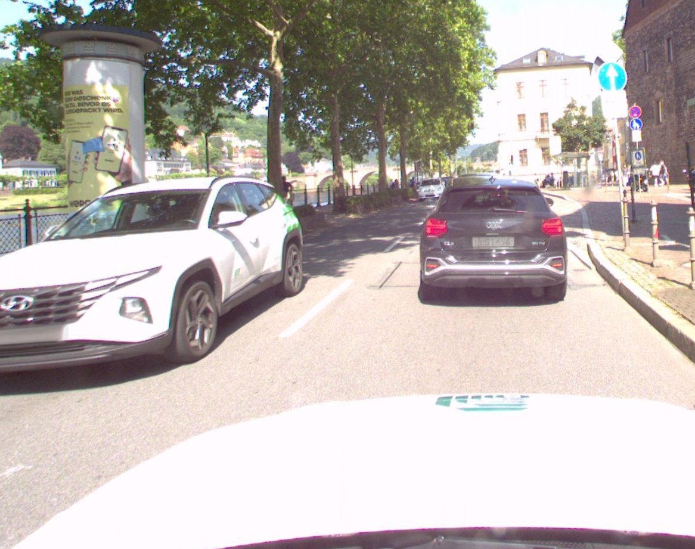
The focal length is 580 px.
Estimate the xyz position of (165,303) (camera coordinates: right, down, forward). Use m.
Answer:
(-1.50, 0.21, 5.62)

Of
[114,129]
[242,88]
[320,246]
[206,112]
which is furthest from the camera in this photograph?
[242,88]

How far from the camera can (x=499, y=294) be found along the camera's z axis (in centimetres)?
687

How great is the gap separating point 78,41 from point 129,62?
2.99ft

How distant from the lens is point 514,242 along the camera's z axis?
6.23 m

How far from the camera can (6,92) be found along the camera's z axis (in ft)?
67.5

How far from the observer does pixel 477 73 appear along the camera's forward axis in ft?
124

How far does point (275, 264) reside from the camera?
7609mm

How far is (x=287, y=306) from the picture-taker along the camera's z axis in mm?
7602

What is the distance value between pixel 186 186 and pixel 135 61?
5047mm

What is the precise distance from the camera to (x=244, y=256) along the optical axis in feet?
21.8

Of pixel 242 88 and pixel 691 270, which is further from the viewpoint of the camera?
pixel 242 88

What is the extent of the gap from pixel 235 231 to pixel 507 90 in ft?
211

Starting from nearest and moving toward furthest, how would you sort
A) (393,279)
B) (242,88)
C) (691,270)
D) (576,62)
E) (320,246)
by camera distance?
(691,270)
(393,279)
(320,246)
(242,88)
(576,62)

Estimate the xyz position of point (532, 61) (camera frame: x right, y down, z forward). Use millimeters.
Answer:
(22012, -24935, 63711)

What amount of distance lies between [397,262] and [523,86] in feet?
199

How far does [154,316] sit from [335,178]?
2292 cm

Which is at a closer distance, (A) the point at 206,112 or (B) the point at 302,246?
(B) the point at 302,246

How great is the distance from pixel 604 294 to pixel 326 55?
17.9 metres

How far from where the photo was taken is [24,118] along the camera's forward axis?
2133cm

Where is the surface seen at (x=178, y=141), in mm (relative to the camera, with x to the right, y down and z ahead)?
(-6131, -5034, 23216)

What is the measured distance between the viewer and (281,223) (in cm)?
790
